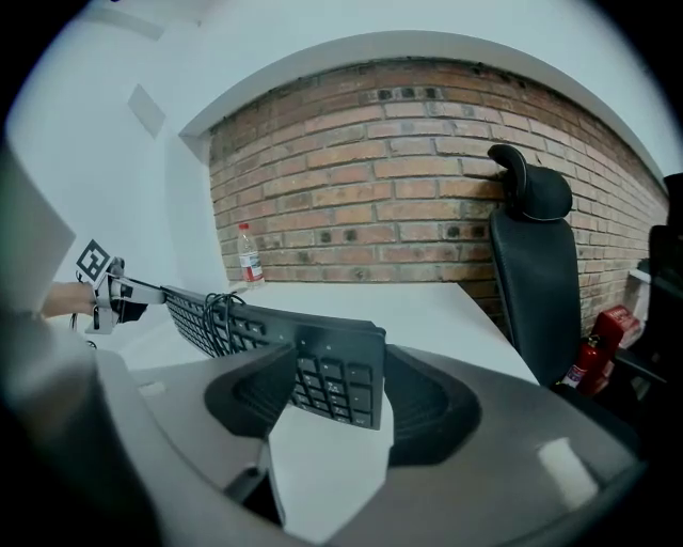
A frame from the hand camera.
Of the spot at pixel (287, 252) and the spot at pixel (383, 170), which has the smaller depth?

The spot at pixel (383, 170).

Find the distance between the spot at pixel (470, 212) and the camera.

35.4 centimetres.

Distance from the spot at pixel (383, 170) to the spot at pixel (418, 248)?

23.2 centimetres.

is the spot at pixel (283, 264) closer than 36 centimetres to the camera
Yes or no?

No.

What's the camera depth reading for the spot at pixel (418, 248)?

41.9 centimetres.

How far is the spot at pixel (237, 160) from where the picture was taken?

48.5 centimetres.

